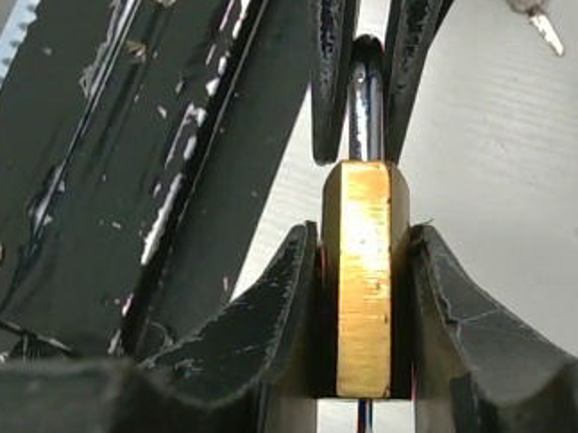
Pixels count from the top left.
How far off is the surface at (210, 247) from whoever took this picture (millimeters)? Roughly 361 millimeters.
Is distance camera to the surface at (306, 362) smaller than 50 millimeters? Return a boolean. False
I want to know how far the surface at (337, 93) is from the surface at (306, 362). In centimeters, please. Estimated: 6.8 centimeters.
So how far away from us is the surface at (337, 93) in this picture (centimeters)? Around 13.5 centimeters.
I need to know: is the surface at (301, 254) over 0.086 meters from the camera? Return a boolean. True
